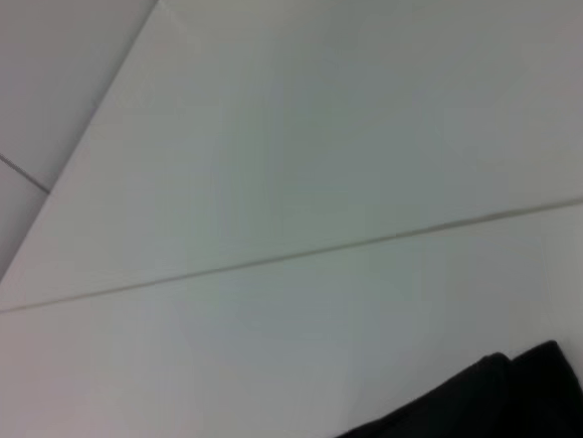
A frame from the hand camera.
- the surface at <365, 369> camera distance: 33 centimeters
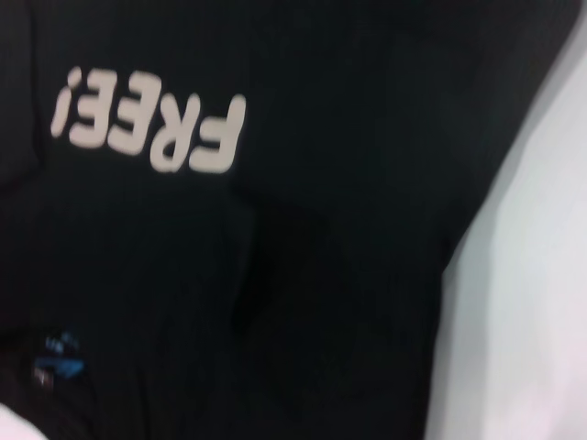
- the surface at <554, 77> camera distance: 25 centimeters
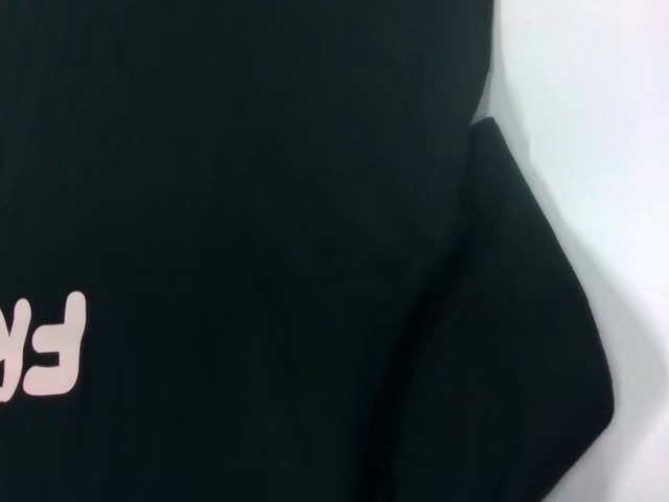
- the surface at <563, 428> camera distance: 20 centimeters
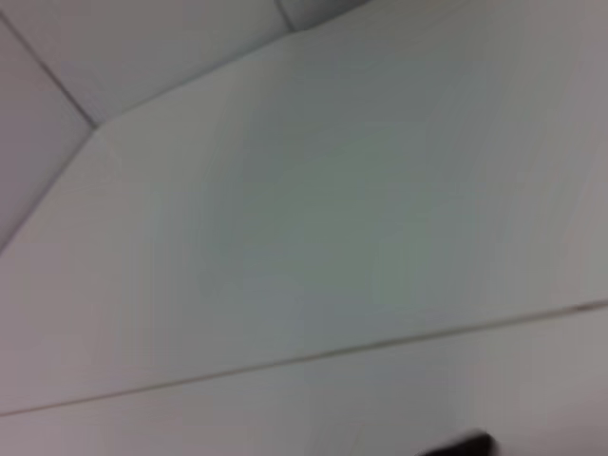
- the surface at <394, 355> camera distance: 33 centimeters
